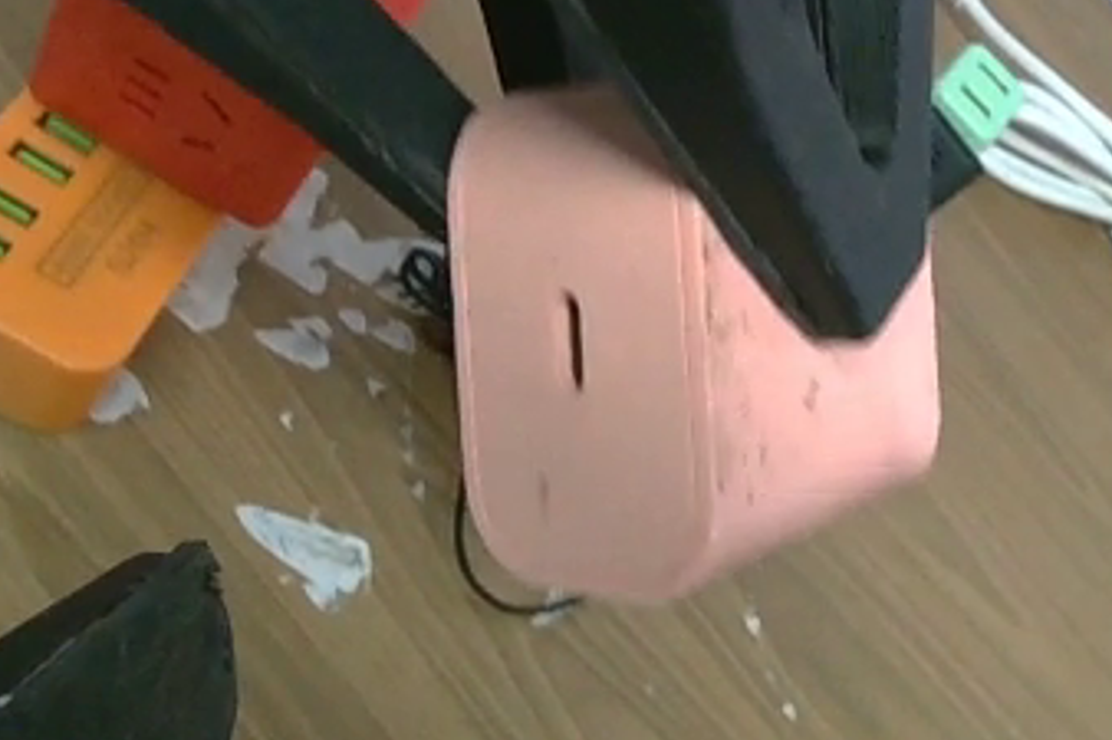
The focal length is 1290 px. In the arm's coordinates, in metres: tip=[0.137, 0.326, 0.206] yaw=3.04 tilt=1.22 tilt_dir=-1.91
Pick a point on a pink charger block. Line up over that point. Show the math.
Pink charger block: at (662, 432)
Spot straight below the gripper: (644, 653)
Error right in the picture ≈ -0.004 m
Error up in the picture ≈ 0.015 m
Picture right, in the arm's axes = (cos(yaw), sin(yaw)) = (cos(3.04), sin(3.04)) = (-0.995, 0.101)
Picture up, in the arm's axes = (-sin(yaw), cos(yaw)) = (-0.101, -0.995)
Move = error right × picture right + error up × picture up = -0.004 × (-0.995, 0.101) + 0.015 × (-0.101, -0.995) = (0.002, -0.015) m
Target = tip + move = (0.137, 0.326) + (0.002, -0.015) = (0.139, 0.311) m
Distance to move = √(0.002² + (-0.015)²) = 0.015 m
Lined up already (within 0.02 m)? 0.015 < 0.02, so yes
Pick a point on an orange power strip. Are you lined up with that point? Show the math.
Orange power strip: at (41, 258)
Spot straight below the gripper: (644, 653)
Error right in the picture ≈ -0.051 m
Error up in the picture ≈ 0.115 m
Picture right, in the arm's axes = (cos(yaw), sin(yaw)) = (cos(3.04), sin(3.04)) = (-0.995, 0.101)
Picture up, in the arm's axes = (-sin(yaw), cos(yaw)) = (-0.101, -0.995)
Move = error right × picture right + error up × picture up = -0.051 × (-0.995, 0.101) + 0.115 × (-0.101, -0.995) = (0.039, -0.120) m
Target = tip + move = (0.137, 0.326) + (0.039, -0.120) = (0.176, 0.206) m
Distance to move = √(0.039² + (-0.120)²) = 0.126 m
Lined up (within 0.02 m)? 0.126 ≥ 0.02, so no
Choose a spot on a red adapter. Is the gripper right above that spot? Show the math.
Red adapter: at (113, 77)
Spot straight below the gripper: (644, 653)
Error right in the picture ≈ -0.050 m
Error up in the picture ≈ 0.146 m
Picture right, in the arm's axes = (cos(yaw), sin(yaw)) = (cos(3.04), sin(3.04)) = (-0.995, 0.101)
Picture up, in the arm's axes = (-sin(yaw), cos(yaw)) = (-0.101, -0.995)
Move = error right × picture right + error up × picture up = -0.050 × (-0.995, 0.101) + 0.146 × (-0.101, -0.995) = (0.035, -0.150) m
Target = tip + move = (0.137, 0.326) + (0.035, -0.150) = (0.172, 0.176) m
Distance to move = √(0.035² + (-0.150)²) = 0.154 m
Lined up (within 0.02 m)? 0.154 ≥ 0.02, so no
